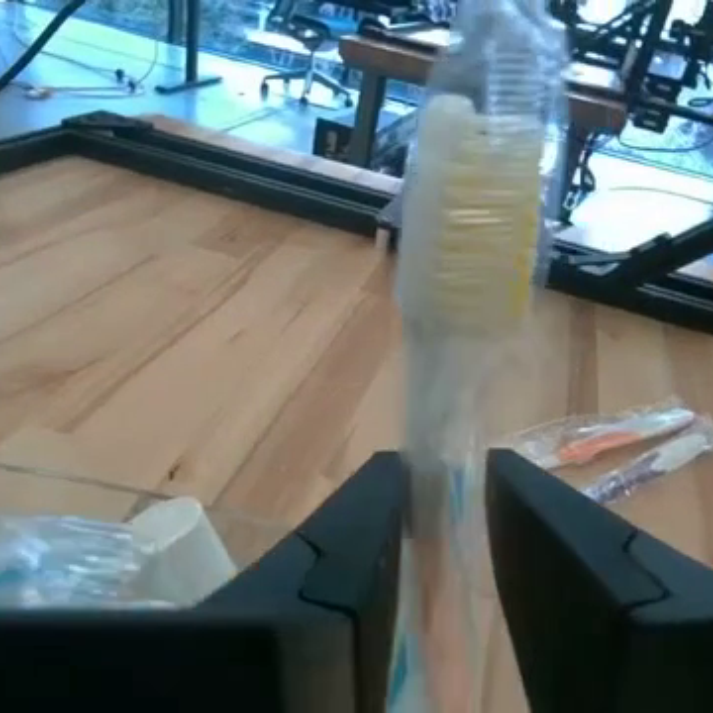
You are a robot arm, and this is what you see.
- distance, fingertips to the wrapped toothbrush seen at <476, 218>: 1.7 inches
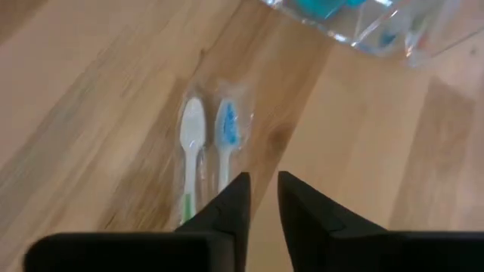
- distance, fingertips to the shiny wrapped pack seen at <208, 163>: 2.0 inches
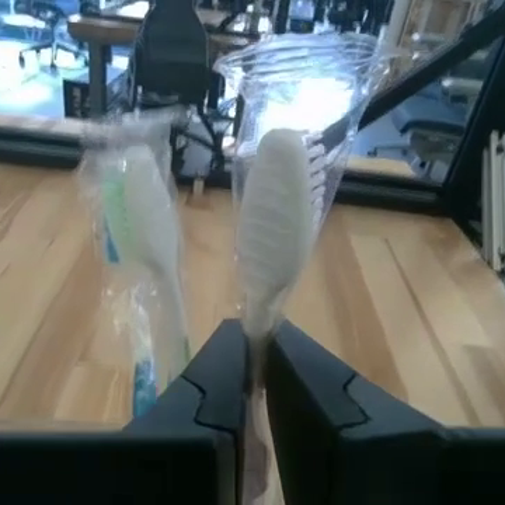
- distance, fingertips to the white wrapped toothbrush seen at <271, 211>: 1.3 inches
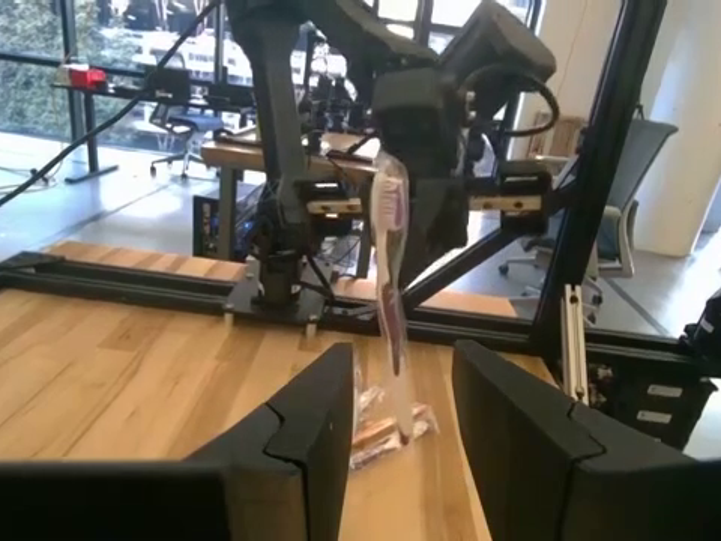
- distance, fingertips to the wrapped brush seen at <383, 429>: 14.8 inches
